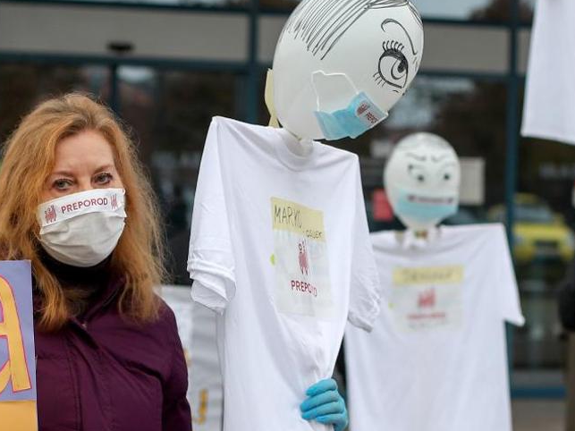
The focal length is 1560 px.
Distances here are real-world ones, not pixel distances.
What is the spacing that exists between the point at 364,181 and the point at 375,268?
9.43 meters

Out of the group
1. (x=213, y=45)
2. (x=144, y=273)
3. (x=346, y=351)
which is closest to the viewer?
(x=144, y=273)

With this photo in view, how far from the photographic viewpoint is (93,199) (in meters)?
2.99

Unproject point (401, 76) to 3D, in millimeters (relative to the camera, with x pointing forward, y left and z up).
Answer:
(3418, -245, 300)

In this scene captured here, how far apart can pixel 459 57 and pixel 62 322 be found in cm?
1108

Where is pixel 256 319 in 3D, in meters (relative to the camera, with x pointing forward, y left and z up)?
(3.35, 0.07, -0.22)

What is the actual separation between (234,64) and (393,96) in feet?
31.8

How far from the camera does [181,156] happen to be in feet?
42.6

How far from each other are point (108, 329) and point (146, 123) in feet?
32.8

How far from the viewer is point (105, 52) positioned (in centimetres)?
1279

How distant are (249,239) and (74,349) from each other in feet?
1.87

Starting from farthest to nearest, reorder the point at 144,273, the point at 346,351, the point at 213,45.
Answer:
the point at 213,45, the point at 346,351, the point at 144,273

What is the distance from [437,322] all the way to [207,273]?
8.39ft

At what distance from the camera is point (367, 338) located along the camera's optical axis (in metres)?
5.62

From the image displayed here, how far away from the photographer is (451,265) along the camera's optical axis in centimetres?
571

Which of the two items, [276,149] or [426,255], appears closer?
[276,149]

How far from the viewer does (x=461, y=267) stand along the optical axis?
5727 millimetres

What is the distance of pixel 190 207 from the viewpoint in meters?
12.9

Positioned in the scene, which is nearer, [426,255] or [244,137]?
[244,137]

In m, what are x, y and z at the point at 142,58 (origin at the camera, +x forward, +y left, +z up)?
(12.90, 1.19, 1.29)

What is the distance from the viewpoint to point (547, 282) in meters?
14.2

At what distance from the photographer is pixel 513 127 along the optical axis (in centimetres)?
1394
